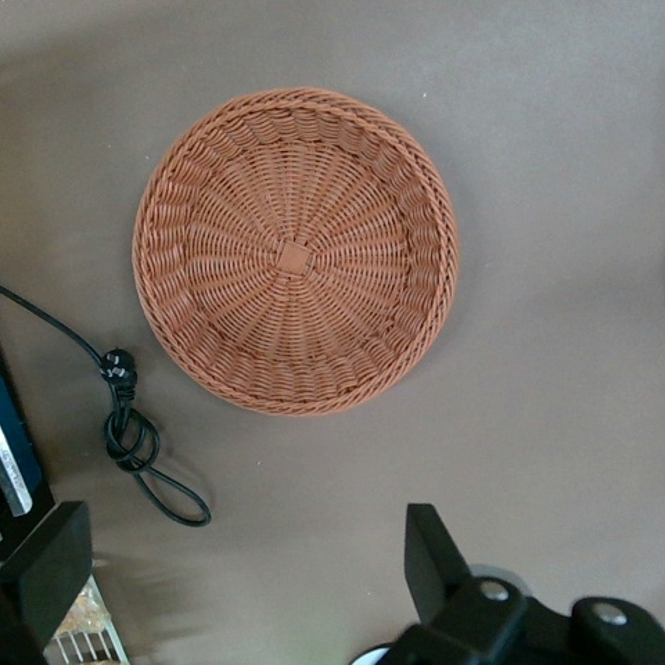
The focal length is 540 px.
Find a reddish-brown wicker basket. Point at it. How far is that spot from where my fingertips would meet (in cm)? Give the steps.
Where the fingertips would meet: pixel (252, 511), depth ≈ 16.3 cm
Reddish-brown wicker basket: pixel (295, 234), depth ≈ 51.1 cm
Forward = object depth - fingertip depth = 51.1 - 16.3 = 34.8 cm
Right of the fingertips ≈ 1.6 cm
Down from the fingertips ≈ -15.2 cm
Straight-line distance = √(forward² + right² + down²) = √(34.8² + 1.6² + (-15.2)²) = 38.0 cm
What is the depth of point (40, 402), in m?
0.599
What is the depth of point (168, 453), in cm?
60.6
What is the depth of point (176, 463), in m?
0.609
